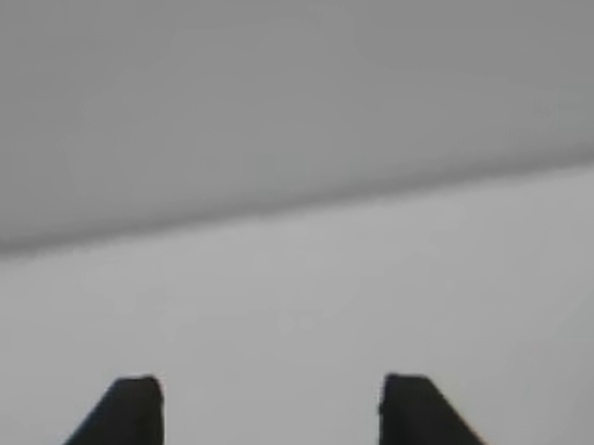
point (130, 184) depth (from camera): 0.471m
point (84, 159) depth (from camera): 0.459m
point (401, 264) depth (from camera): 0.445m
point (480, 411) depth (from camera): 0.366m
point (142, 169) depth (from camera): 0.468m
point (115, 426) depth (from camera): 0.103m
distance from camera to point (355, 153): 0.487m
